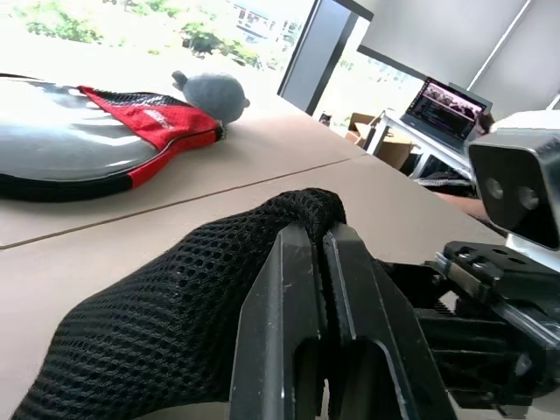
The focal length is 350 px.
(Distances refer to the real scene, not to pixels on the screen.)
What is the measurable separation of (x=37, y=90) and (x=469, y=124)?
3.540ft

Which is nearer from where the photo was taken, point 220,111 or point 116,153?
point 116,153

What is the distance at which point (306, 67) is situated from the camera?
0.99m

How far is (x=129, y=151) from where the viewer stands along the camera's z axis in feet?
0.96

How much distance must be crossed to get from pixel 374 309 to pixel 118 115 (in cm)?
33.3

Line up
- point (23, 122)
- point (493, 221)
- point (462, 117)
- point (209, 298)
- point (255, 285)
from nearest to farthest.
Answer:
point (255, 285), point (209, 298), point (493, 221), point (23, 122), point (462, 117)

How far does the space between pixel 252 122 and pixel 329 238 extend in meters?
0.46

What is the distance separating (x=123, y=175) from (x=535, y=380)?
0.880 feet

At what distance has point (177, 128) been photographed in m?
0.35

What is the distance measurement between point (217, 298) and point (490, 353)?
86 mm

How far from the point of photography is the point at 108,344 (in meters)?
0.10

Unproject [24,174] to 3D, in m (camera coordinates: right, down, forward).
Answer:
(-0.165, -0.024, 0.223)

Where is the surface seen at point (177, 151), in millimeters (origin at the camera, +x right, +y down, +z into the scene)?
(-101, -59, 339)

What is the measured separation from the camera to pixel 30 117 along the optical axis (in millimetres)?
266

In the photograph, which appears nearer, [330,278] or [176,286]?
[330,278]

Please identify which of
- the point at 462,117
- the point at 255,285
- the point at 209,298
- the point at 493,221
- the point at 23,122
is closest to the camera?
the point at 255,285

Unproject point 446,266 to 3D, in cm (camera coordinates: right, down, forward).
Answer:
(6.7, 2.2, 14.0)

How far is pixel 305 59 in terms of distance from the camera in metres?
0.98

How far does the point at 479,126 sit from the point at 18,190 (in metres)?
1.14

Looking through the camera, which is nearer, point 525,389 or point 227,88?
point 525,389

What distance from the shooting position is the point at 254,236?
10.2 centimetres

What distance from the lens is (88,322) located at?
11.8 centimetres

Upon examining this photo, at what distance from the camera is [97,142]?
28.3 centimetres
